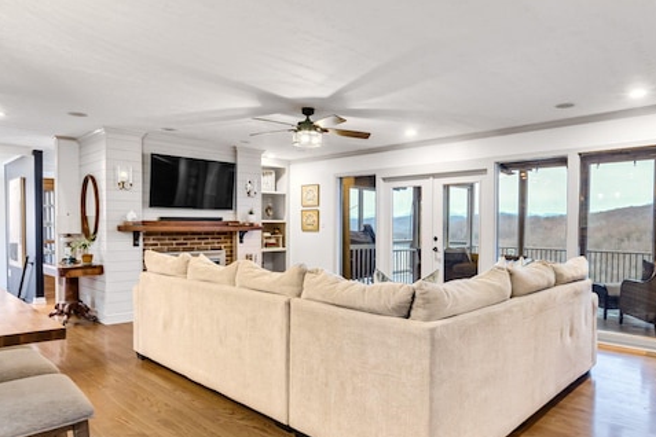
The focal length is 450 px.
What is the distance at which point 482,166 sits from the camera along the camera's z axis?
18.5 feet

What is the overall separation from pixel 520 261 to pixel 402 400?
2.40m

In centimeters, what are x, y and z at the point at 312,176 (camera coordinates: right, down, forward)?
(-25, -73, 787)

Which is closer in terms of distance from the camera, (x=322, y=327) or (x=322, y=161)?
(x=322, y=327)

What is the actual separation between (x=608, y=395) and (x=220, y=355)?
9.38 ft

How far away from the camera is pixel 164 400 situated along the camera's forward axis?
3.15 metres

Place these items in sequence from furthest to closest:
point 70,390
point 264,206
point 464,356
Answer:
point 264,206 → point 464,356 → point 70,390

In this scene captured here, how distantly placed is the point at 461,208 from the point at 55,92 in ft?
15.5

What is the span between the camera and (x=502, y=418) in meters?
2.40

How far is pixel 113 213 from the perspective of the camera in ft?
18.8

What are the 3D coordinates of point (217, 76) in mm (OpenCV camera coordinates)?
(-877, -1138, 3678)

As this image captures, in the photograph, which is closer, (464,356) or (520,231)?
(464,356)

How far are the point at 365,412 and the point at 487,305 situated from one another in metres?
0.87

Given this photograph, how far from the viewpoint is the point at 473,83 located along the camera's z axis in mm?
3733

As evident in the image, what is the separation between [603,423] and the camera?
273cm

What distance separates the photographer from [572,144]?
4855 mm

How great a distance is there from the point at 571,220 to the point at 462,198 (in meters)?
1.46

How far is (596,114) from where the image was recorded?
4.65 meters

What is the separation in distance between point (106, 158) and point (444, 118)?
13.5 feet

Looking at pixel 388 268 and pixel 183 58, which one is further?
pixel 388 268

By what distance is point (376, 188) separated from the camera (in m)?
6.96

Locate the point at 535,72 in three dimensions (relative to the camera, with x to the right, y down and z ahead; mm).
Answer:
(1607, -1129, 3434)

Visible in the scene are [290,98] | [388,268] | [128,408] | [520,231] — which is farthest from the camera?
[388,268]
